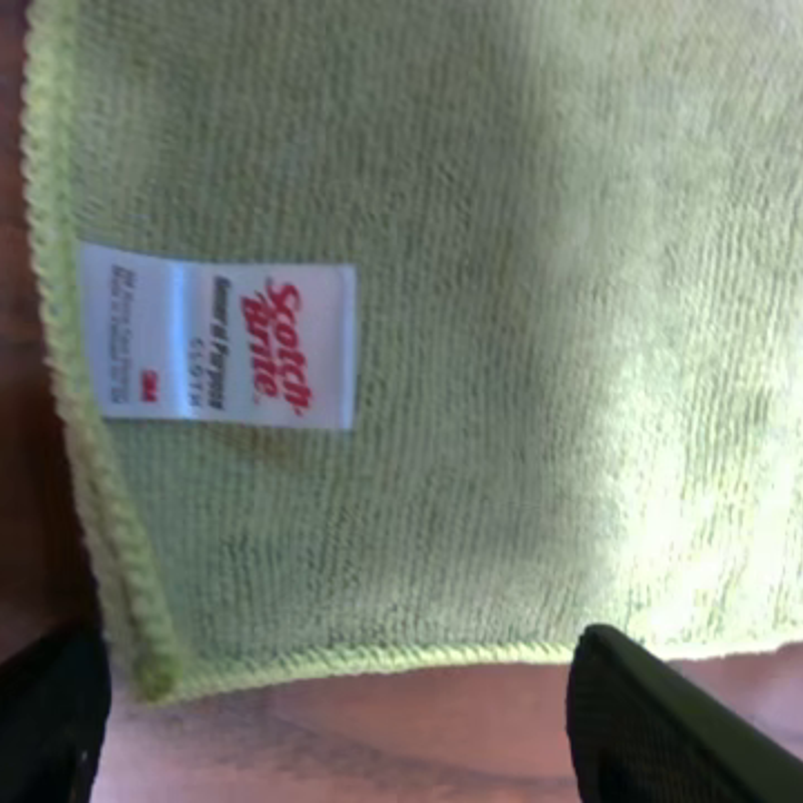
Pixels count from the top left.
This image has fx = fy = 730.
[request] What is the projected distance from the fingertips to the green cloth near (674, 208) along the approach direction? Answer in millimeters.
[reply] 55
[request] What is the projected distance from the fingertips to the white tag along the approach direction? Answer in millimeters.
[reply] 21
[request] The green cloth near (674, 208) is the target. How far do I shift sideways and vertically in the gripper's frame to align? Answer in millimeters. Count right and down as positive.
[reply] (59, -48)
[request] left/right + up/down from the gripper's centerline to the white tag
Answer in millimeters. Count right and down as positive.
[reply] (-14, -36)
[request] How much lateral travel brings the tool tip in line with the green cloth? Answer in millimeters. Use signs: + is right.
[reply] 59
